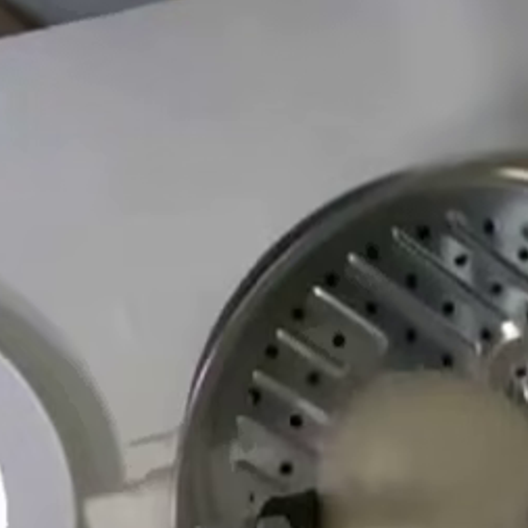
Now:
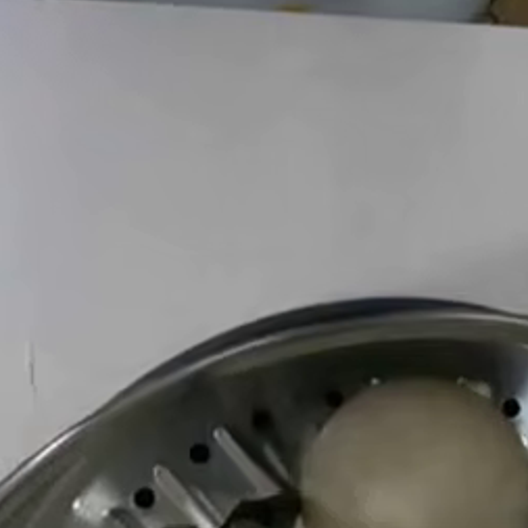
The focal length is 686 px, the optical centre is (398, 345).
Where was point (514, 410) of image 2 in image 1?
[490, 227]
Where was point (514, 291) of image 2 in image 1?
[467, 148]
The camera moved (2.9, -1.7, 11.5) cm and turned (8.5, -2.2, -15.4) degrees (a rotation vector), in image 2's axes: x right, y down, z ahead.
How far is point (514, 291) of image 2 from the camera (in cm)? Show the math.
Same point in image 1: (467, 148)
Lens distortion: small
Corrected for the turn = (467, 148) rotated by (-8.5, 2.2, 15.4) degrees = (527, 280)
Parallax in x = 527 - 514 = 13 px
Pixels from centre = 527 - 398 = 129 px
Depth = (focal length × move right - pixels from centre × move ahead) / parallax = (686 × 2.9 - 129 × 11.5) / 13 = (1989.4 - 1483.5) / 13 = 505.9 / 13 = 38.9 cm
